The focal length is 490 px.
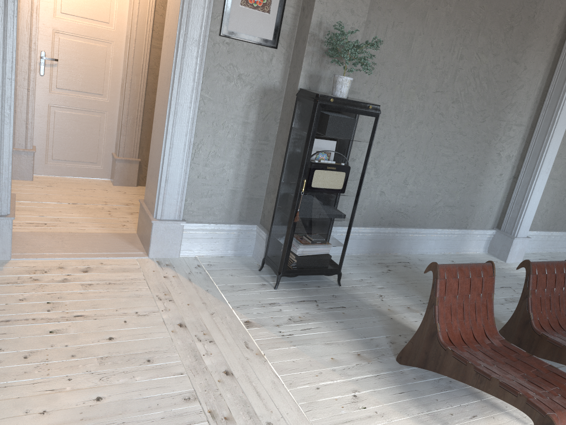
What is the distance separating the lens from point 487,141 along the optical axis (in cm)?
512

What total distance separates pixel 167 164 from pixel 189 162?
0.52 feet

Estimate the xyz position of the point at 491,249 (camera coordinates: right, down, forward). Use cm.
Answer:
(218, 43, 569)

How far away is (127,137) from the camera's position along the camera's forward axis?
5.14 meters

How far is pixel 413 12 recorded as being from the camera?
13.6 feet

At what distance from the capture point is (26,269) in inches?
126

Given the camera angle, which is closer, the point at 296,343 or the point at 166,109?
the point at 296,343

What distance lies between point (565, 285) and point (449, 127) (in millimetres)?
1956

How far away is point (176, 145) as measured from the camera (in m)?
3.57

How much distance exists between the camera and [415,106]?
4.51 m

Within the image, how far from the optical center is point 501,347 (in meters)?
2.89

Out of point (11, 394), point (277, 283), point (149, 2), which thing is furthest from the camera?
point (149, 2)

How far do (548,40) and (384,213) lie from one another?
247 centimetres

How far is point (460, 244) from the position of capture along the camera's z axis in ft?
18.0

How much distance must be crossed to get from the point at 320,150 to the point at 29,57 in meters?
3.00

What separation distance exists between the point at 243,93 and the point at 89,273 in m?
1.69

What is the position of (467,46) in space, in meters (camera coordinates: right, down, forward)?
(1.52, -1.54, 4.55)

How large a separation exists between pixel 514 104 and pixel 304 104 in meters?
2.78

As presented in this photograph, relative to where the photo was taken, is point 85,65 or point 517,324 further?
point 85,65

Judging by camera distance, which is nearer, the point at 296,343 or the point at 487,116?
the point at 296,343

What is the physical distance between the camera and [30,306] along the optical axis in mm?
2821

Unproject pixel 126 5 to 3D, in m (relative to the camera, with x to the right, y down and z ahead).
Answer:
(-1.76, -2.05, 4.87)

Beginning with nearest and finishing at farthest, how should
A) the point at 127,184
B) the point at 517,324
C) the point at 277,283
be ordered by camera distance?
the point at 517,324
the point at 277,283
the point at 127,184
